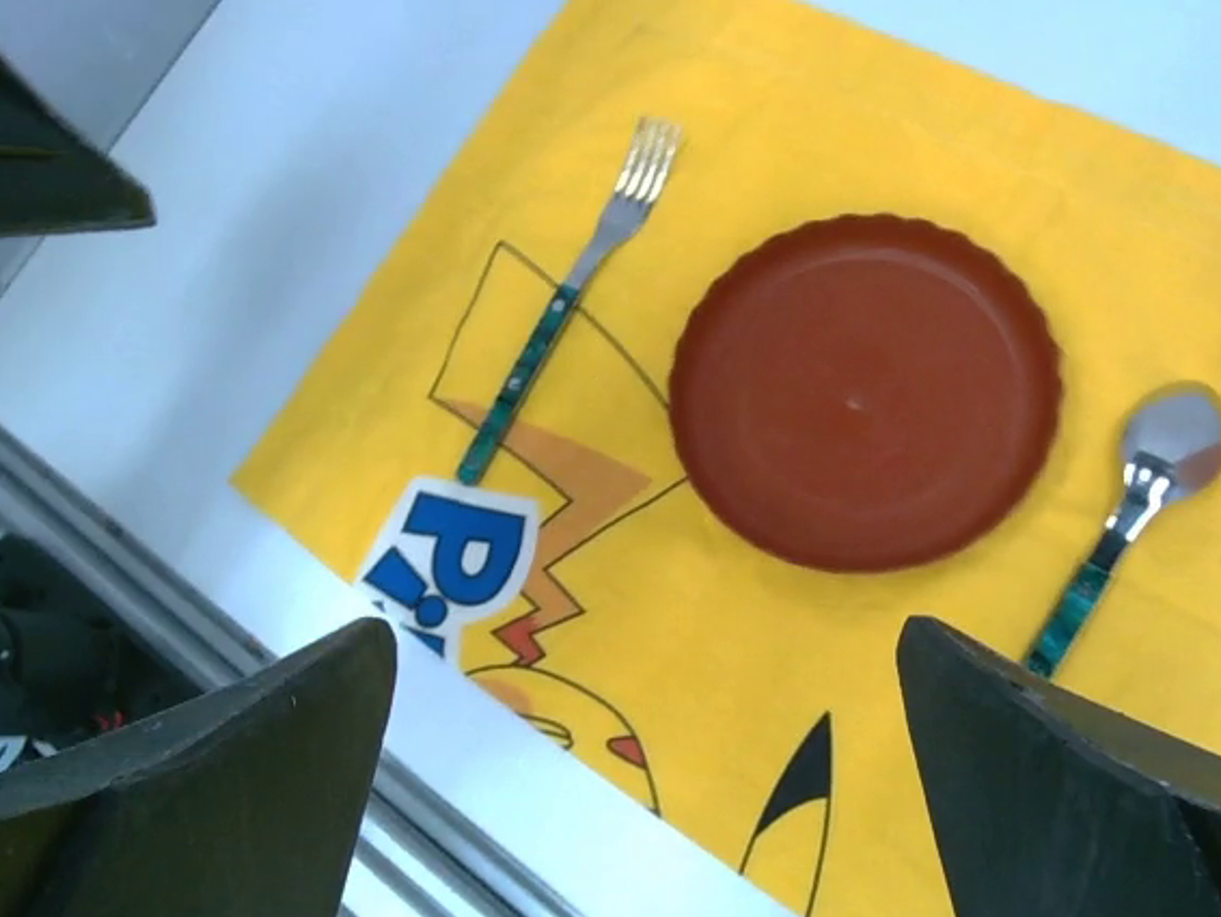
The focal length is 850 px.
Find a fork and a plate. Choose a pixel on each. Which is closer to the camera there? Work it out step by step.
Fork: at (639, 184), depth ≈ 44.8 cm
Plate: at (866, 372), depth ≈ 40.0 cm
Comparison: 40.0 < 44.8
Answer: plate
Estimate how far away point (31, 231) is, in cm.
25.6
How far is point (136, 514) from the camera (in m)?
0.474
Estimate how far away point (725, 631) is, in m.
0.388
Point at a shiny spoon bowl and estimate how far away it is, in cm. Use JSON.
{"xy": [1176, 428], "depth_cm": 36.3}
